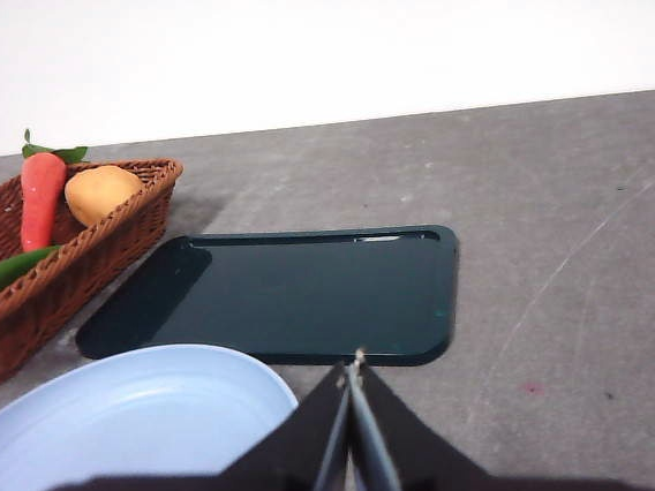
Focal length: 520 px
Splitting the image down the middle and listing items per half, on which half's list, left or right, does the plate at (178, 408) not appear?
right
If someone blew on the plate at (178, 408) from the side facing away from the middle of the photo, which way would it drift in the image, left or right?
right
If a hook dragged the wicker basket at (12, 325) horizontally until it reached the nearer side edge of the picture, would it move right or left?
left
